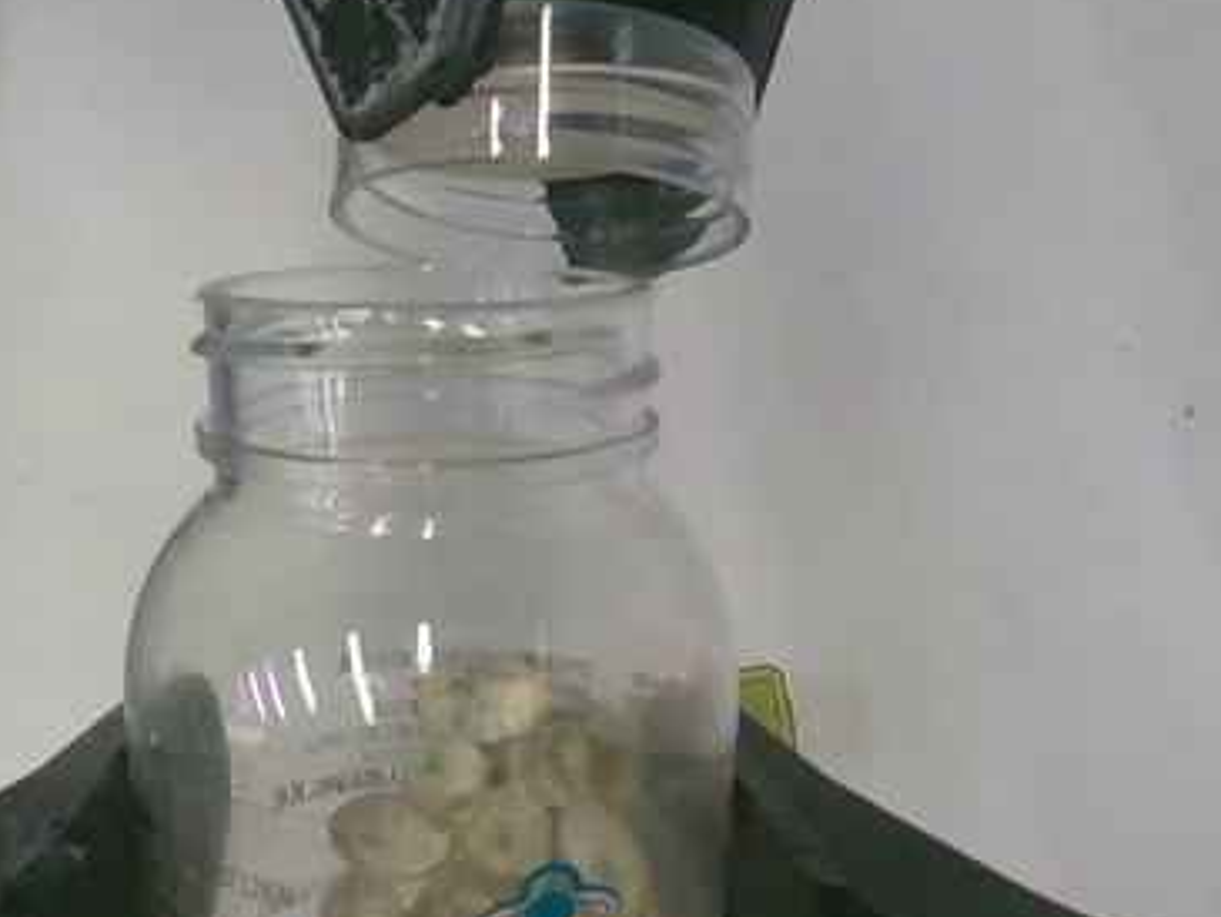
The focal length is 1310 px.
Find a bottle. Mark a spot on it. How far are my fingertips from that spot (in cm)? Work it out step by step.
Where the fingertips would meet: at (437, 703), depth ≈ 14.9 cm
Bottle: at (433, 654), depth ≈ 9.0 cm
Forward = object depth - fingertip depth = 9.0 - 14.9 = -5.9 cm
Right of the fingertips ≈ 0.0 cm
Down from the fingertips ≈ -1.0 cm
Straight-line distance = √(forward² + right² + down²) = √((-5.9)² + 0.0² + (-1.0)²) = 6.0 cm
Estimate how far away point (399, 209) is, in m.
0.113
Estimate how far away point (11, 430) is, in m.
0.402
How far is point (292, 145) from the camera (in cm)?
44.4
